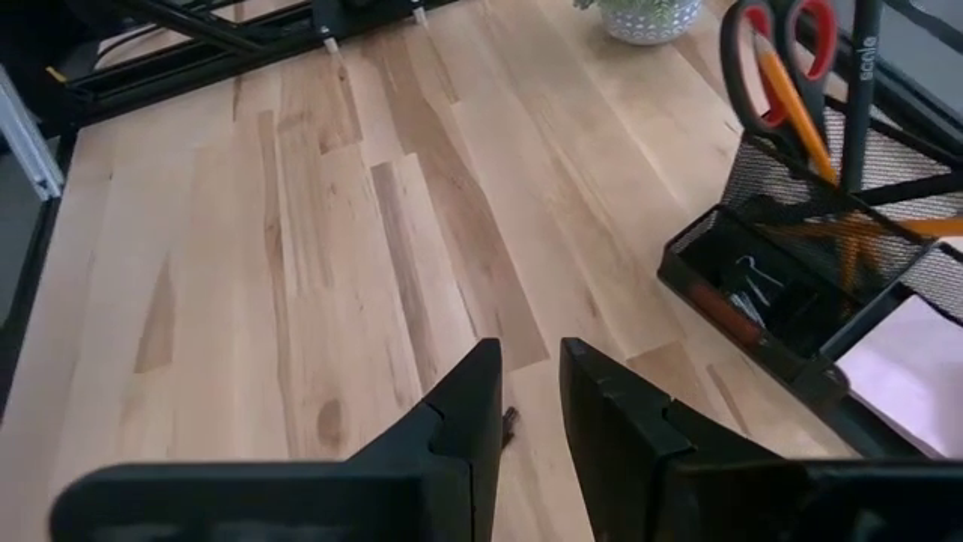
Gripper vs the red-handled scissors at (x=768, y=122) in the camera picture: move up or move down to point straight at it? Go up.
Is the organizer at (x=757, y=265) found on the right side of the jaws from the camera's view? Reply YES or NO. YES
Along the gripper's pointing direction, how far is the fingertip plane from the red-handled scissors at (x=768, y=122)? About 17.7 cm, forward only.
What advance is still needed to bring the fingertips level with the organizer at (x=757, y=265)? 19.9 cm ahead.
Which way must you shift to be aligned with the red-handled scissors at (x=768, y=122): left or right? Hmm, right.
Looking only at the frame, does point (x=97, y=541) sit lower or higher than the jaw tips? Point (x=97, y=541) is lower in the frame.
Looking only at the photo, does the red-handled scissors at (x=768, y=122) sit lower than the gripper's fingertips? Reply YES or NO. NO.
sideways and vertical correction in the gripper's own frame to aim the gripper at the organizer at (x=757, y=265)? Shift 16.0 cm right and 5.0 cm down.
